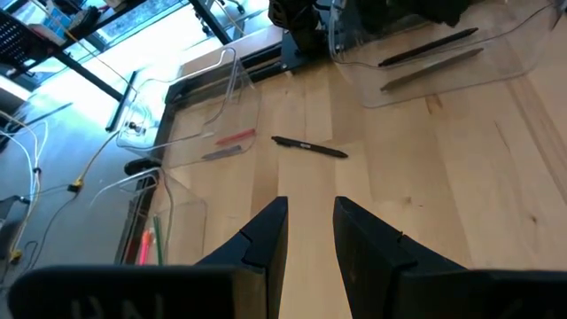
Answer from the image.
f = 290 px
1. How far must the fingertips go to be at the black pen @ (308,147)?
A: 57.9 cm B: 35.1 cm C: 95.3 cm D: 21.3 cm
B: 35.1 cm
